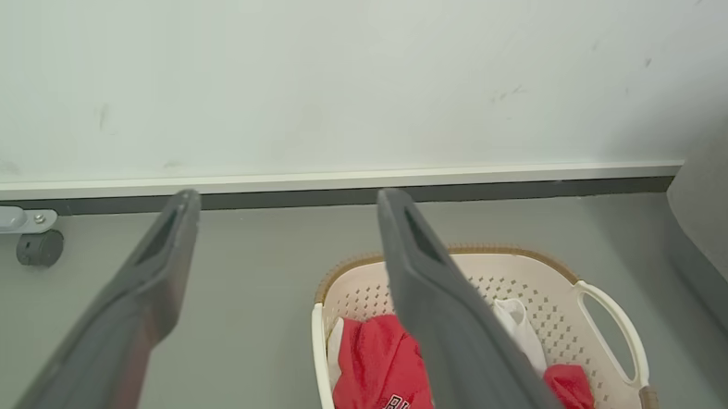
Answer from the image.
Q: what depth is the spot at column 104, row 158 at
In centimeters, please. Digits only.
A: 59.6
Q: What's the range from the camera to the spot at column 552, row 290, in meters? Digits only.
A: 0.537
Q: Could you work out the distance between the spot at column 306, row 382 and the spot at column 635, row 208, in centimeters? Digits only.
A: 60.4
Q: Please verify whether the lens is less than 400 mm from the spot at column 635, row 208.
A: No
